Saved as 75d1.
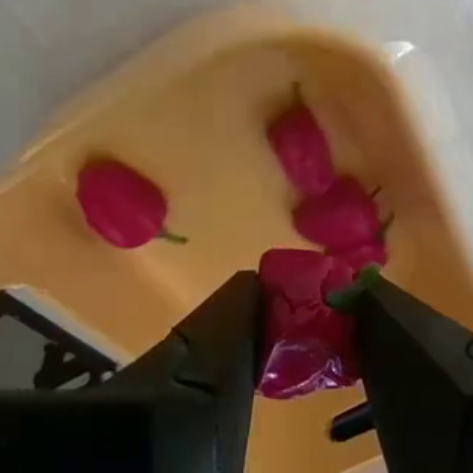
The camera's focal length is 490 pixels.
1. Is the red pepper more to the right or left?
left
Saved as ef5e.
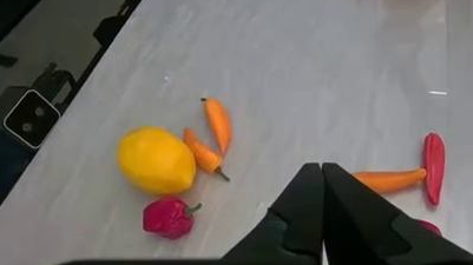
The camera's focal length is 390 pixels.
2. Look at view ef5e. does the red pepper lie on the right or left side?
right
